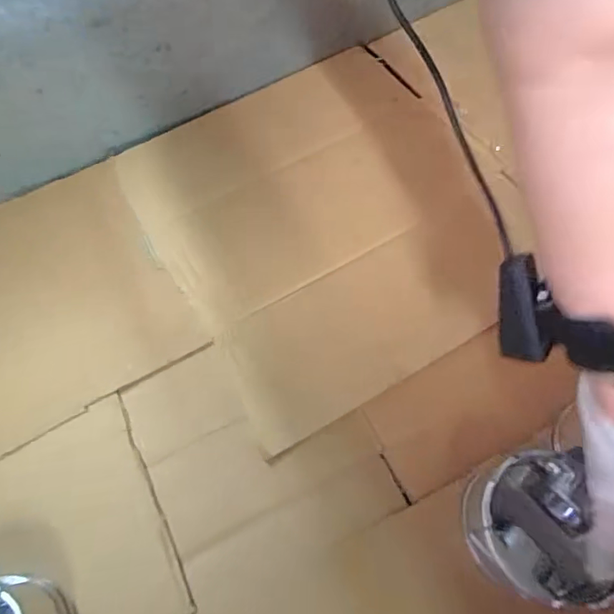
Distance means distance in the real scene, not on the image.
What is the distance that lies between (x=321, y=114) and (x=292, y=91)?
58 mm

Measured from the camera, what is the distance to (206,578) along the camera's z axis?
446 millimetres

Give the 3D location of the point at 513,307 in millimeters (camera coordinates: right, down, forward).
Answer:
(136, -2, 346)

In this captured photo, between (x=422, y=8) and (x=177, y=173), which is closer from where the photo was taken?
(x=177, y=173)

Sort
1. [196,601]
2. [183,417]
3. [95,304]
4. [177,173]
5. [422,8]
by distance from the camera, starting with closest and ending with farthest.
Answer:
[196,601], [183,417], [95,304], [177,173], [422,8]

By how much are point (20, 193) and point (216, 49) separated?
32.4 cm

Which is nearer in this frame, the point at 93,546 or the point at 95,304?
the point at 93,546

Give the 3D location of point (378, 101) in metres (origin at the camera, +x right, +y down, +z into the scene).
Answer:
(0.096, -0.286, 0.668)

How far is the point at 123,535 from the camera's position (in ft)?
1.498

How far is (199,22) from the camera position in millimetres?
541

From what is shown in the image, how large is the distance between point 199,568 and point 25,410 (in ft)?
0.795

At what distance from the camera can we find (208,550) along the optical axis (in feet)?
1.496

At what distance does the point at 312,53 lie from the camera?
690mm

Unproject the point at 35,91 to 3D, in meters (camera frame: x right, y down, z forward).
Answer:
(-0.316, -0.251, 0.524)

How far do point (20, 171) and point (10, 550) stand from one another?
438 millimetres

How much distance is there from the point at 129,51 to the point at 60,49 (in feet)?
0.244

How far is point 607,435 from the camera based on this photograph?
1.058 feet

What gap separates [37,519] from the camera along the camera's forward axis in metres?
0.459

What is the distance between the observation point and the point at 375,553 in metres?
0.474

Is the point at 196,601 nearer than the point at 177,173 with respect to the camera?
Yes

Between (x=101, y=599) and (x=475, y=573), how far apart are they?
328 mm

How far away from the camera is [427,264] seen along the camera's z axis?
0.564 m

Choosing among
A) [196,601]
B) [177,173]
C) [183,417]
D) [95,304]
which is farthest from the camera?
[177,173]
